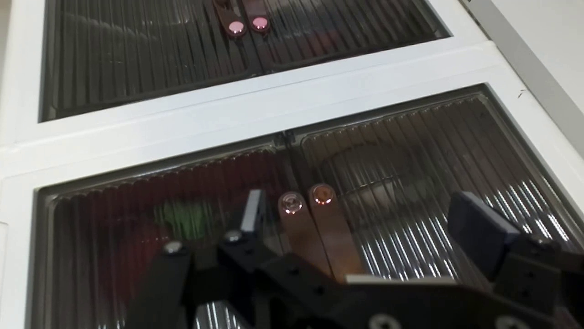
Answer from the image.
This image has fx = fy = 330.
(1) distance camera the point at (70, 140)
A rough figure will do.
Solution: 27 centimetres.
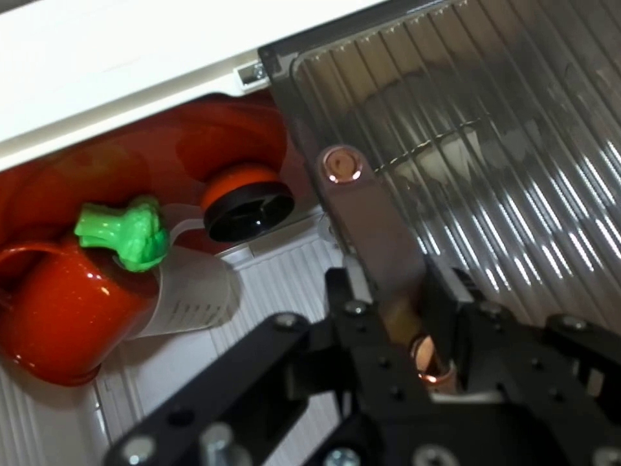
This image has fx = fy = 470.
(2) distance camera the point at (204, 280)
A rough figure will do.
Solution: 43 centimetres.
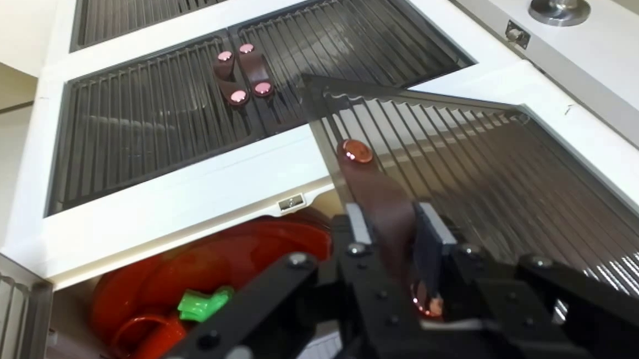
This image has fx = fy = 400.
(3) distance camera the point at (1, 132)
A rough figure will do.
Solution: 89 centimetres.
